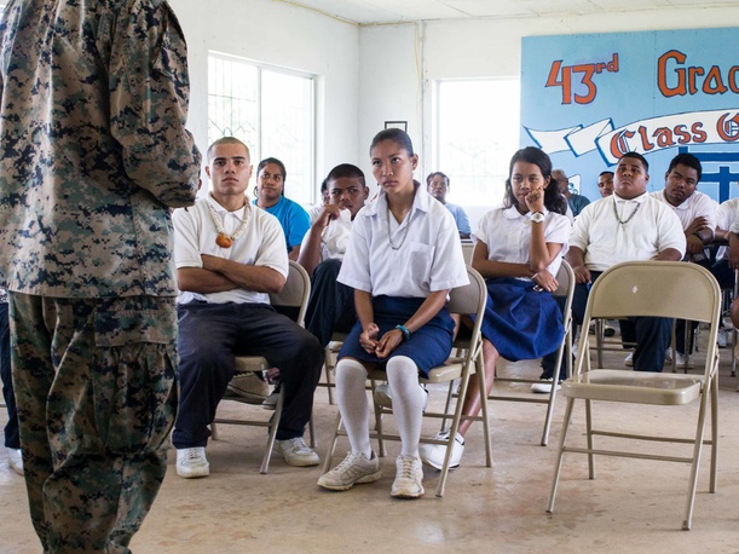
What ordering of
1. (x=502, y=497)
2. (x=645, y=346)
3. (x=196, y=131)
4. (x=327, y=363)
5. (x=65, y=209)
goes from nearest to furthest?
1. (x=65, y=209)
2. (x=502, y=497)
3. (x=327, y=363)
4. (x=645, y=346)
5. (x=196, y=131)

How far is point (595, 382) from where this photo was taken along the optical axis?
3406 millimetres

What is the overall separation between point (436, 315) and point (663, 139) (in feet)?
22.3

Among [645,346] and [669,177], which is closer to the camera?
[645,346]

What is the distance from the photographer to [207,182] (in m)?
8.20

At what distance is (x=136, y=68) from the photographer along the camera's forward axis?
1955 mm

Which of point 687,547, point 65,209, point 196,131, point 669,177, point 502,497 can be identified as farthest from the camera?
point 196,131

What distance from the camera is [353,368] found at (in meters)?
3.70

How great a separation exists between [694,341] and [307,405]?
147 inches

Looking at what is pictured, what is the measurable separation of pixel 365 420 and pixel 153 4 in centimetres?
209

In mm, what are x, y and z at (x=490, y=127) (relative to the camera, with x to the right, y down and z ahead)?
(1310, -1618, 10843)

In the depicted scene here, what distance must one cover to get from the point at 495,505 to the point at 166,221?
1.86m

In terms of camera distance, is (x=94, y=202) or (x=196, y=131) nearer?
(x=94, y=202)

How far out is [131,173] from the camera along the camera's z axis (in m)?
1.98

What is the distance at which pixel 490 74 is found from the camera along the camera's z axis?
10.7 meters

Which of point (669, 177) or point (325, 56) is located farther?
point (325, 56)

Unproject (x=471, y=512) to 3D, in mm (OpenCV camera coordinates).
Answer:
(345, 798, 3406)

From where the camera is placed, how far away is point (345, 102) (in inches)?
434

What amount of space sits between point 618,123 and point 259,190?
539cm

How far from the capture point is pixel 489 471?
155 inches

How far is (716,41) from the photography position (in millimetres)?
9638

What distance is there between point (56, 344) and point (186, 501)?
67.0 inches

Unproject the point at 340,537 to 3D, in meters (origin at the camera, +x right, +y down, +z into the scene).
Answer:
(-0.09, 0.81, 3.16)
